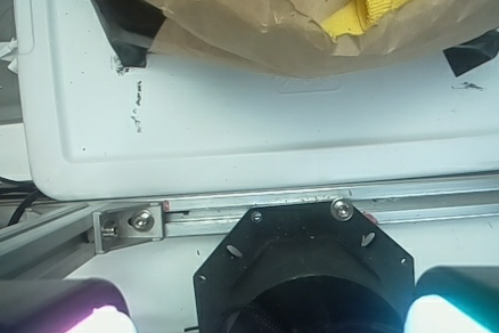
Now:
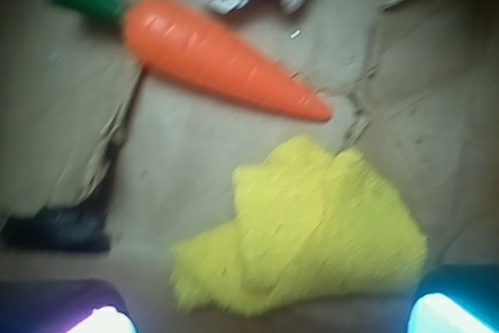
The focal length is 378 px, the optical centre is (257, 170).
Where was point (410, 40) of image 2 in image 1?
out of view
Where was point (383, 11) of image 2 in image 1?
out of view
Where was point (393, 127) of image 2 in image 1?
out of view
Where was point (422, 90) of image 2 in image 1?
out of view
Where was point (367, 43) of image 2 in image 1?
out of view
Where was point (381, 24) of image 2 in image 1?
out of view
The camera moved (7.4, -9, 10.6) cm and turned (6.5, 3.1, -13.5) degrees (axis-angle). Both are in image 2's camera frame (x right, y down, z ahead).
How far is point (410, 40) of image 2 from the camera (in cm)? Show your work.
Match in image 1: out of view, so can't triangulate
Depth by eye ~ 17.6 cm
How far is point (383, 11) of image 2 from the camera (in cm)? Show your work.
Match in image 1: out of view, so can't triangulate
Depth by eye ~ 17.6 cm
